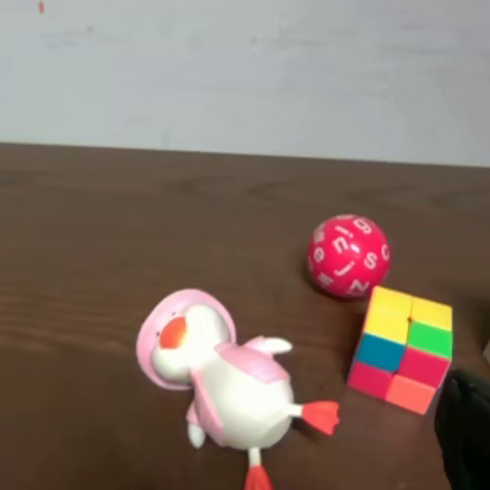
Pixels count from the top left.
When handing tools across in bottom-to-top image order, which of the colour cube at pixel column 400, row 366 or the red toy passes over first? the colour cube
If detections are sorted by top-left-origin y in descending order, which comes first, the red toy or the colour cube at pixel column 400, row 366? the colour cube
